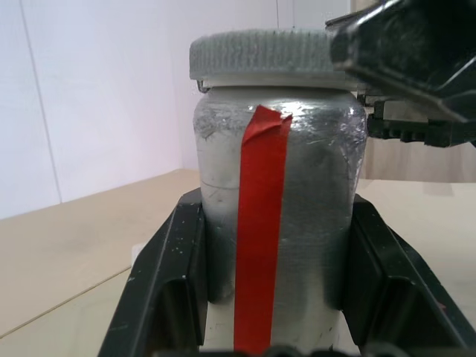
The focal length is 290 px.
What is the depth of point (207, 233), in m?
0.074
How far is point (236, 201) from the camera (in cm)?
6.4
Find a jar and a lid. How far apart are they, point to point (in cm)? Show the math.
Jar: at (277, 70), depth: about 5.8 cm
Lid: at (248, 57), depth: about 5.8 cm
Difference in the image plane: about 0.6 cm
Depth difference = 5.8 - 5.8 = 0.0 cm
Straight-line distance = sqrt(difference in the image plane^2 + depth difference^2) = sqrt(0.6^2 + 0.0^2) = 0.6 cm
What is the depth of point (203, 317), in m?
0.069
